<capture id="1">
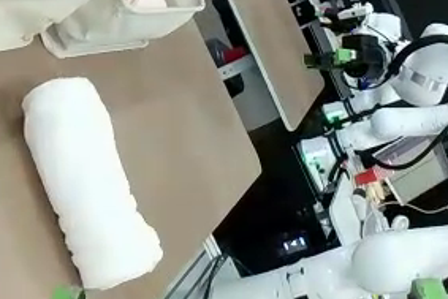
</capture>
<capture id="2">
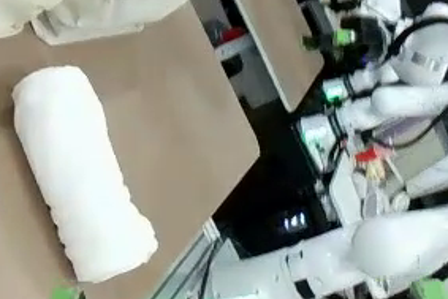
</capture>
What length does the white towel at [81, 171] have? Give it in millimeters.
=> 202 mm
